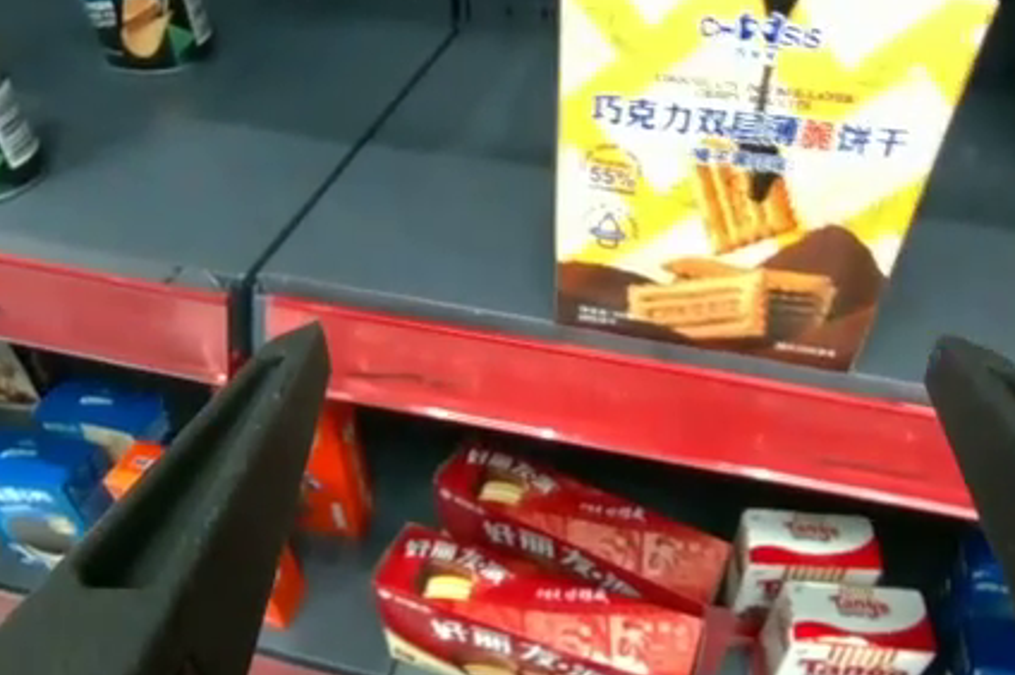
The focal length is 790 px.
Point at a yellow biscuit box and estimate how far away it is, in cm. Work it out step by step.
Position in the image: (764, 65)
Endpoints: (560, 150), (935, 158)
Size in the image = sqrt((935 - 560)^2 + (158 - 150)^2) = 375 px
Actual size: about 11.1 cm
Distance = focal length * actual size / size in the image = 790 * 11.1 / 375 = 23.4 cm
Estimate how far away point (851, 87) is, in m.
0.216
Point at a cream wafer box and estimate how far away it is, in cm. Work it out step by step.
Position in the image: (846, 642)
Endpoints: (757, 650), (929, 662)
Size in the image = sqrt((929 - 757)^2 + (662 - 650)^2) = 172 px
Actual size: about 11.4 cm
Distance = focal length * actual size / size in the image = 790 * 11.4 / 172 = 52.4 cm
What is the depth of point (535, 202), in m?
0.367
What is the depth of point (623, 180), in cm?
24.7
